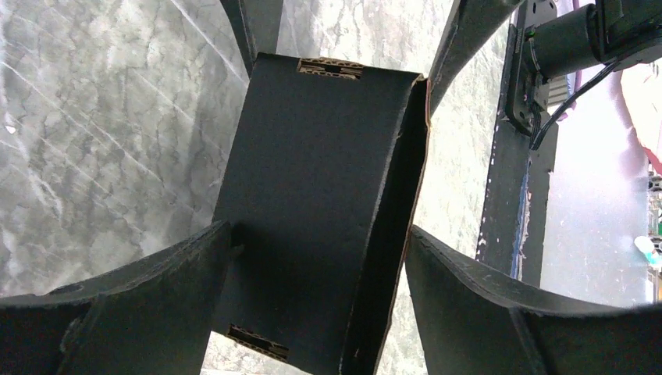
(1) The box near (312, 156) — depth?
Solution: 14.5 cm
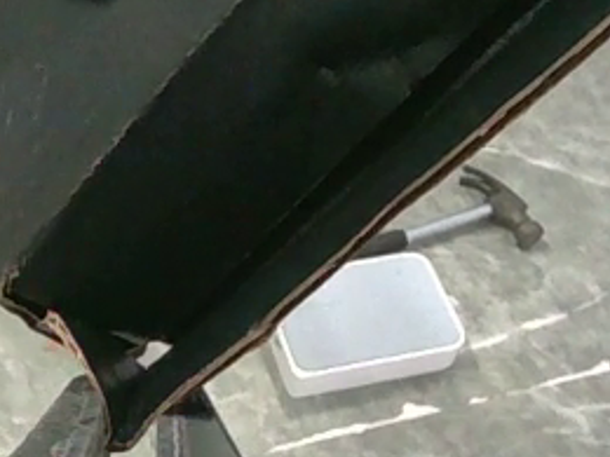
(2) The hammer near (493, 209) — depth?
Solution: 67.4 cm
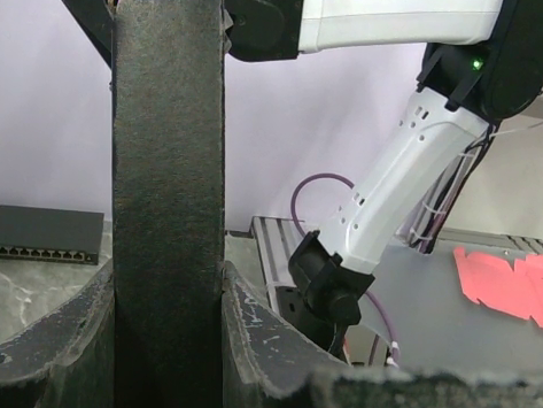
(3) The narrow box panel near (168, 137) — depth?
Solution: 11.0 cm
